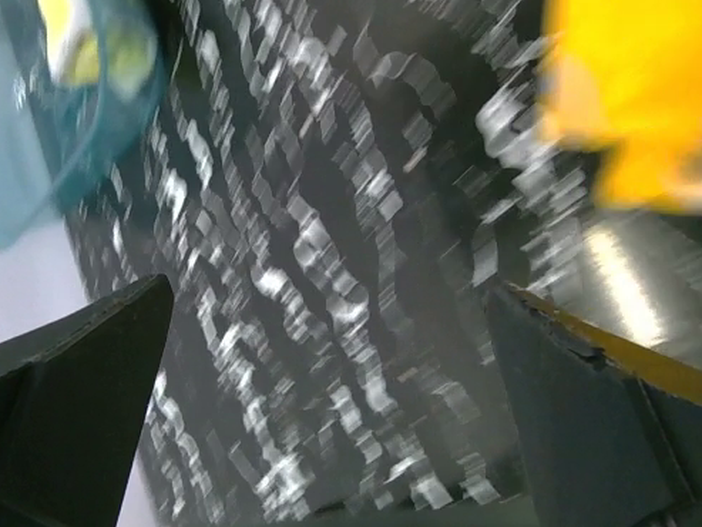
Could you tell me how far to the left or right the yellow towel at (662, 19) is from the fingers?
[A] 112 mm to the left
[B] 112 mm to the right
B
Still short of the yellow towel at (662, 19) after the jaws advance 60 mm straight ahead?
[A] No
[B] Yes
B
